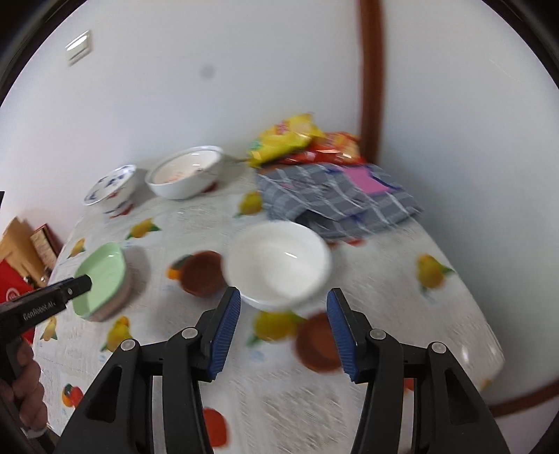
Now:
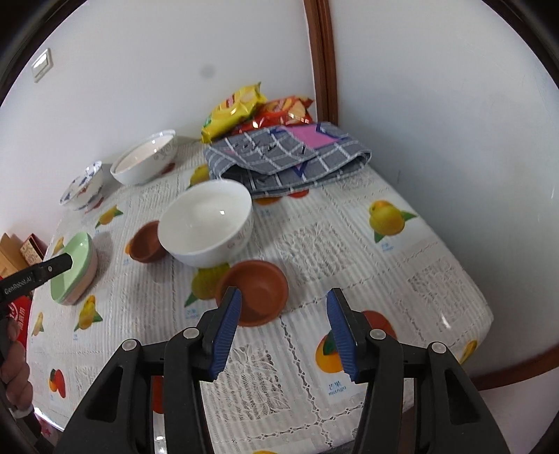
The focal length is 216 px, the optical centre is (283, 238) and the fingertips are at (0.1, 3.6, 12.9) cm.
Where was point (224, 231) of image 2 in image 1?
[297, 278]
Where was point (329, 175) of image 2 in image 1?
[385, 227]
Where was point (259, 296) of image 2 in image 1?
[326, 342]
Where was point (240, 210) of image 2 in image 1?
[313, 258]
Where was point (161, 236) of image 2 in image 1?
[228, 275]
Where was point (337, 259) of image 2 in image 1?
[390, 309]
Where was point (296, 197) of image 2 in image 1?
[352, 245]
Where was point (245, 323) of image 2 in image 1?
[315, 368]
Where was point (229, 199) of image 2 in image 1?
[300, 245]
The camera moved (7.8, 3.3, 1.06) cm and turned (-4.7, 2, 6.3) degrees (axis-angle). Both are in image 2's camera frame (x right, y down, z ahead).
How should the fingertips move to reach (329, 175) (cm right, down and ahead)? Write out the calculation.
Same point in image 1: (385, 227)
Lens distortion: too large to triangulate
Estimated depth ≈ 32.0 cm
Right of the camera ≈ 7.1 cm
Down from the camera ≈ -9.7 cm
Offset = (right, down, depth) - fingertips = (7.1, -9.7, 32.0) - (0.1, 3.6, 12.9) = (7.0, -13.3, 19.1) cm
Would closing now pinch that exact spot? no
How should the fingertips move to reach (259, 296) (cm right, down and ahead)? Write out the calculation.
Same point in image 1: (326, 342)
Lens distortion: too large to triangulate
Estimated depth ≈ 21.7 cm
Right of the camera ≈ -2.5 cm
Down from the camera ≈ 6.0 cm
Offset = (right, down, depth) - fingertips = (-2.5, 6.0, 21.7) - (0.1, 3.6, 12.9) = (-2.6, 2.4, 8.8) cm
Would closing now pinch that exact spot? no
